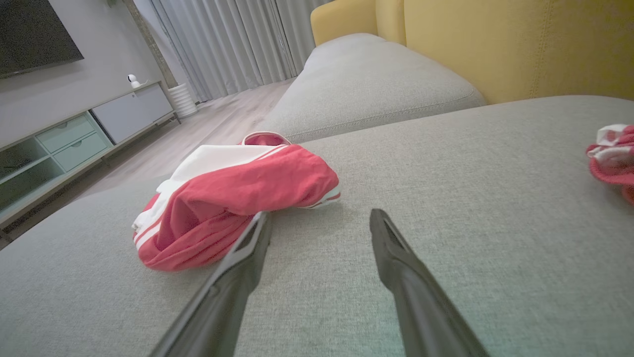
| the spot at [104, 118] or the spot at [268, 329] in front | the spot at [268, 329] |
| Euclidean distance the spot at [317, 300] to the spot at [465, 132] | 0.261 meters |
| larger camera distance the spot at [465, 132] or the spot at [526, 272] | the spot at [465, 132] |
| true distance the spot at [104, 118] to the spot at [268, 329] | 2.594 meters |
